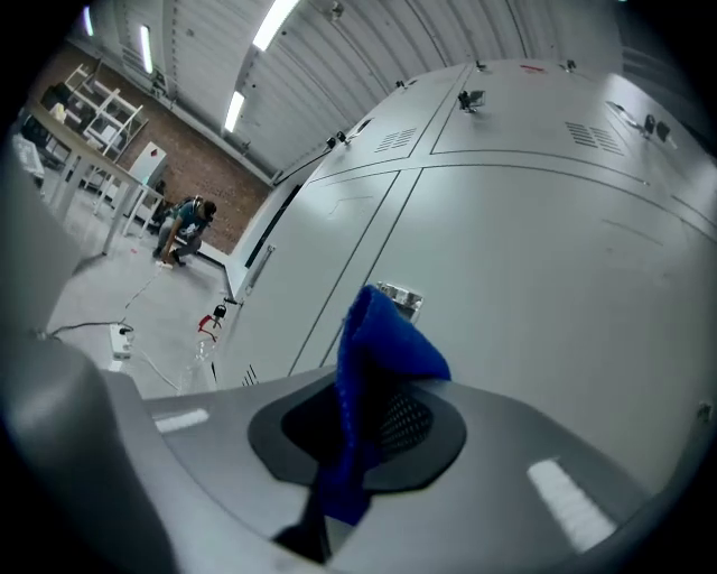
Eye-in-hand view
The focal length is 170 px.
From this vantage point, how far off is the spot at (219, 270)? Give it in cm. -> 277.6 centimeters
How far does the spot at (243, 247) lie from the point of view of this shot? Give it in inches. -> 108.1 inches
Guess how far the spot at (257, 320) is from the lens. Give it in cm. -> 23.3 centimeters
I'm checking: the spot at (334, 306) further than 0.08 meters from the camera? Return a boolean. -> true
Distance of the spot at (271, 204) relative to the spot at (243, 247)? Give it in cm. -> 99.5 centimeters
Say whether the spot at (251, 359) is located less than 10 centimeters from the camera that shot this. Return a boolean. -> false
